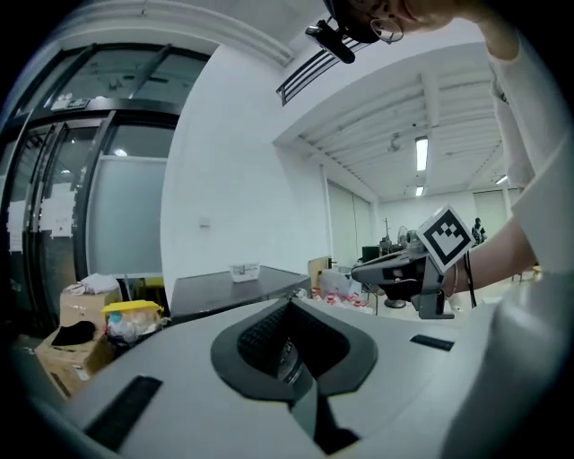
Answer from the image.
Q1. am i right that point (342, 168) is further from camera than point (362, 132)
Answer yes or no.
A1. Yes

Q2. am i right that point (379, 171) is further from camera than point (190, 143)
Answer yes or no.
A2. Yes

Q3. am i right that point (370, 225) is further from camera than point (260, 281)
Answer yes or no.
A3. Yes

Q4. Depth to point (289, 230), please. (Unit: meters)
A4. ~1.73 m

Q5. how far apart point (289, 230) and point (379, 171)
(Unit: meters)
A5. ~2.85 m

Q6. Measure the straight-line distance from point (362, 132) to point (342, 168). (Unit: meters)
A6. ~1.11 m

